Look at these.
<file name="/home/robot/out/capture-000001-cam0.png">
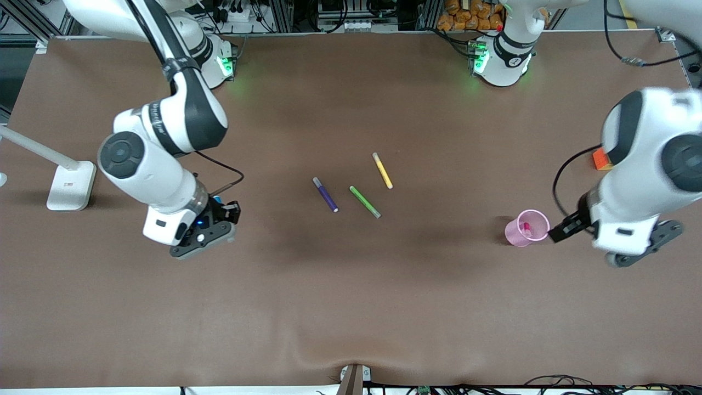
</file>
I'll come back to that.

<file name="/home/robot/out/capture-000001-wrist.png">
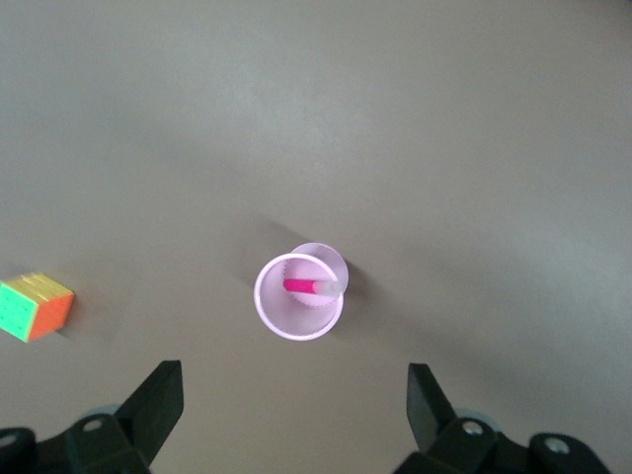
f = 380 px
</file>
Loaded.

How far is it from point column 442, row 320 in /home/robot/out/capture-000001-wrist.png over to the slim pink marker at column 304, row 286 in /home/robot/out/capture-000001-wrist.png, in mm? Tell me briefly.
The distance is about 173mm.
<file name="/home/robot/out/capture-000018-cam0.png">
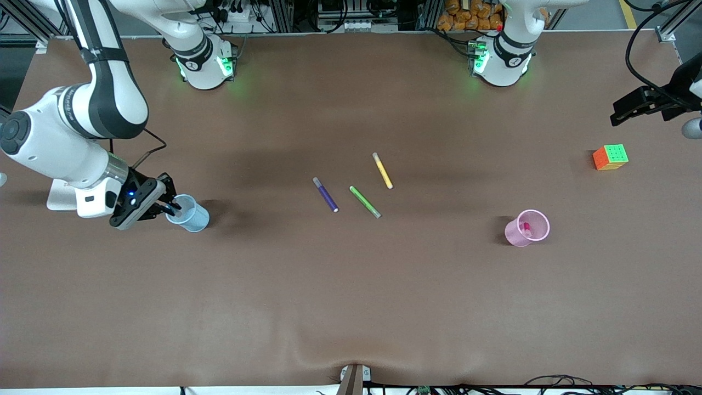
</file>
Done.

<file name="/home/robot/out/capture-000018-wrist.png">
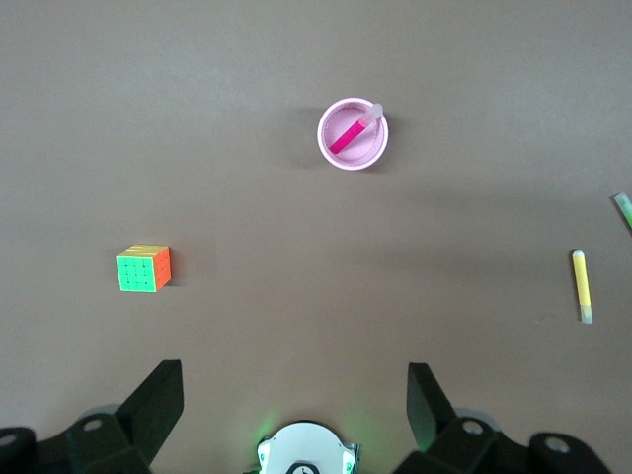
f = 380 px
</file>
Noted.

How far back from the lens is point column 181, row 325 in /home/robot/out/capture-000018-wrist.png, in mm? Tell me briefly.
Close to 681mm.
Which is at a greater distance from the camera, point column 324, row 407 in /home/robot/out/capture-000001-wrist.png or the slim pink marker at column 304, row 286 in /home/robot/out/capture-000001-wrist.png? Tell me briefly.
Point column 324, row 407 in /home/robot/out/capture-000001-wrist.png is further away.
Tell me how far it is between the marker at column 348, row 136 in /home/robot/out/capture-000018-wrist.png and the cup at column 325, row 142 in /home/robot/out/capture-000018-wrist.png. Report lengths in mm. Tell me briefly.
That's roughly 36mm.
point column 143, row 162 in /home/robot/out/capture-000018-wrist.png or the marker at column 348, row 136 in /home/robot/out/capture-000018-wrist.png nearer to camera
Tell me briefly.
The marker at column 348, row 136 in /home/robot/out/capture-000018-wrist.png is closer.
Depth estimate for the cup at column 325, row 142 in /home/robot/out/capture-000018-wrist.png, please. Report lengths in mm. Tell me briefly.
The cup at column 325, row 142 in /home/robot/out/capture-000018-wrist.png sits about 538mm away.
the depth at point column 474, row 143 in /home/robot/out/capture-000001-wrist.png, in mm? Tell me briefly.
About 417mm.
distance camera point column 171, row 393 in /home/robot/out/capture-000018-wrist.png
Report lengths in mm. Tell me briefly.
Somewhere near 140mm.
